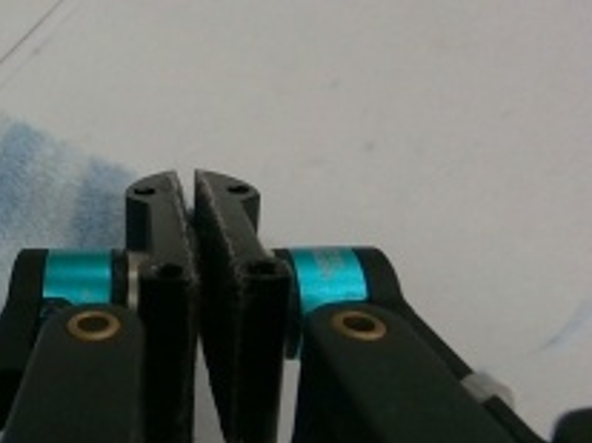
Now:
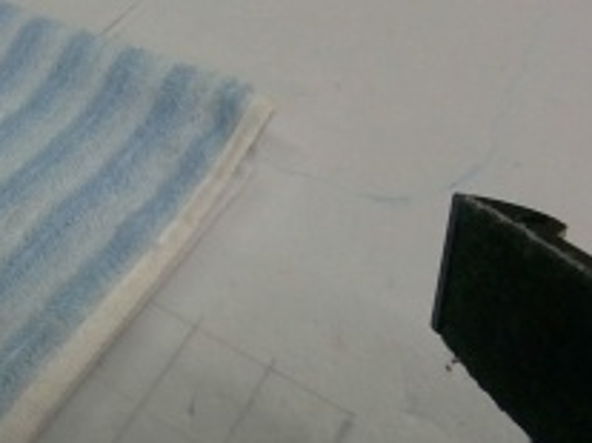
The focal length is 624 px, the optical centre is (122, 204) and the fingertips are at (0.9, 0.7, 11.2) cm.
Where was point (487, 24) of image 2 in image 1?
[582, 31]
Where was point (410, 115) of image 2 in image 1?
[482, 201]
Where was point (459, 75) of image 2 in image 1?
[549, 126]
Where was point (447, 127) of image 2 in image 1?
[539, 223]
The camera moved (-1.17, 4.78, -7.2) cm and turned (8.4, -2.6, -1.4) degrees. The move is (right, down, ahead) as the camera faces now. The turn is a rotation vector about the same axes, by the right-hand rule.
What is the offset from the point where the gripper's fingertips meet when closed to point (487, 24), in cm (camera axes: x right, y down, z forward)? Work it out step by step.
Same point in image 1: (582, 31)
Lens distortion: small
With the camera's turn undone = (582, 31) rotated by (-8.4, 2.6, 1.4) degrees = (616, 134)
Parallax in x = 616 - 487 = 129 px
Pixels from centre = 616 - 122 = 494 px
Depth = (focal length * move right - pixels from centre * move ahead) / parallax = (624 * (-1.17) - 494 * (-7.2)) / 129 = (-730.08 - (-3556.8)) / 129 = 2826.72 / 129 = 21.9 cm
Right of the camera: about 13.0 cm
Down from the camera: about -6.4 cm
Offset = (right, down, depth) - fingertips = (13.0, -6.4, 21.9) - (0.9, 0.7, 11.2) = (12.1, -7.1, 10.7) cm
If I closed now, would that point be between the fingertips? no
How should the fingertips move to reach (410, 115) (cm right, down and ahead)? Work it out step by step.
Same point in image 1: (482, 201)
Lens distortion: small
With the camera's turn undone = (482, 201) rotated by (-8.4, 2.6, 1.4) degrees = (524, 304)
Parallax in y = 304 - 115 = 189 px
Pixels from centre = 304 - 204 = 100 px
Depth = (focal length * move down - pixels from centre * move ahead) / parallax = (624 * 4.78 - 100 * (-7.2)) / 189 = (2982.72 - (-720)) / 189 = 3702.72 / 189 = 19.6 cm
Right of the camera = (x - centre x) * depth / focal length = (410 - 122) * 19.6 / 624 = 9.0 cm
Down from the camera = (y - centre y) * depth / focal length = (115 - 204) * 19.6 / 624 = -2.8 cm
Offset = (right, down, depth) - fingertips = (9.0, -2.8, 19.6) - (0.9, 0.7, 11.2) = (8.1, -3.5, 8.4) cm
If I closed now, would that point be between the fingertips? no
